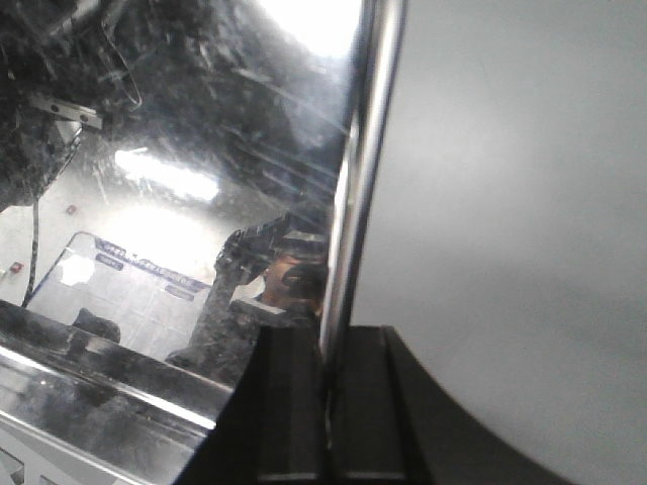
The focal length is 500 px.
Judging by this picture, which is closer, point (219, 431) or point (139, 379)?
point (219, 431)

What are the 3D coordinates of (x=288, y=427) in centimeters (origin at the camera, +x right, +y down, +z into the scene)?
(-0.5, 3.2, 7.9)

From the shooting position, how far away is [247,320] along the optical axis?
7.87 inches

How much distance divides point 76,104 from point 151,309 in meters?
0.088

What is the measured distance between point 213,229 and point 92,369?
9.3cm

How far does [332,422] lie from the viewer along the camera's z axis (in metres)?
0.084

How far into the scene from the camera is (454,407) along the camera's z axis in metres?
0.083

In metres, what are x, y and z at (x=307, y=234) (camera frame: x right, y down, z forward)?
(-0.006, 0.004, 0.190)

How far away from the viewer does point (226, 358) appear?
21.3 cm

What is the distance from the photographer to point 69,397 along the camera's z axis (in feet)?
0.748

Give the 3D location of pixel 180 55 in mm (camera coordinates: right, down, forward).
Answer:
(-53, -64, 188)

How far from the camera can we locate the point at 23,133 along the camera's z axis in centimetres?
21.5

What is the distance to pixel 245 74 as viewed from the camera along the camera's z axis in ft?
0.606

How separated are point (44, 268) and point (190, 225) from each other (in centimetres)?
6.9

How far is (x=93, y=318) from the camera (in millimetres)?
222

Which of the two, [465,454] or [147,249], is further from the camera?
[147,249]

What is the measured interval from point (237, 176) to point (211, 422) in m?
0.112

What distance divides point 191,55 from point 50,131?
7.2cm

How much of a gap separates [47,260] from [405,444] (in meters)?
0.189

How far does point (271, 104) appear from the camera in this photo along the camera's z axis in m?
0.185

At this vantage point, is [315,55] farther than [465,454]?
Yes
